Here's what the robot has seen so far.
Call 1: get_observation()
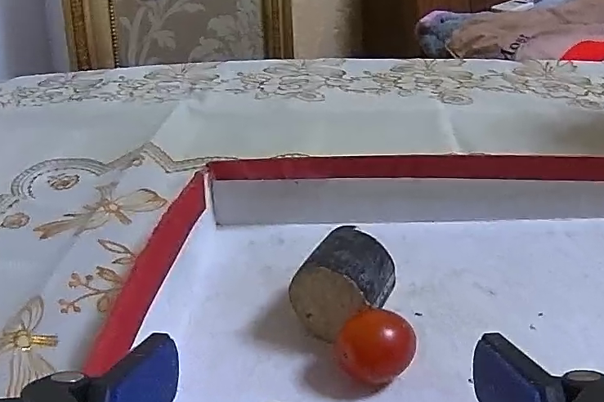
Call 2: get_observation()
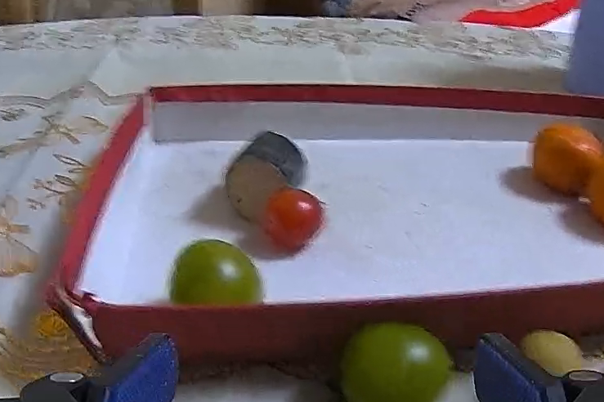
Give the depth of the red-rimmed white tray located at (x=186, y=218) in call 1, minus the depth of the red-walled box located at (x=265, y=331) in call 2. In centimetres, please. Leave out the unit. 7.2
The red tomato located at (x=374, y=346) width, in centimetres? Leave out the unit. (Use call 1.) 2.7
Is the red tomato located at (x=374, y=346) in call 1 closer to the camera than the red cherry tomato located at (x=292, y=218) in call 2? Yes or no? yes
